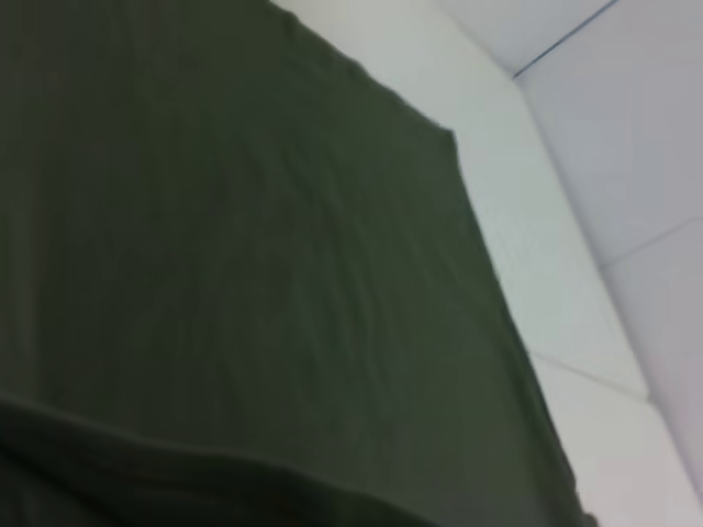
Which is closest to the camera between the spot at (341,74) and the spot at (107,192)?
The spot at (107,192).

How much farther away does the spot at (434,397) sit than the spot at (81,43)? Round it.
Around 0.09 meters.

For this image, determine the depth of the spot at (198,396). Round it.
Around 0.31 meters.

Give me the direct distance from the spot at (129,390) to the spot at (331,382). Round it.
Around 0.13 meters.

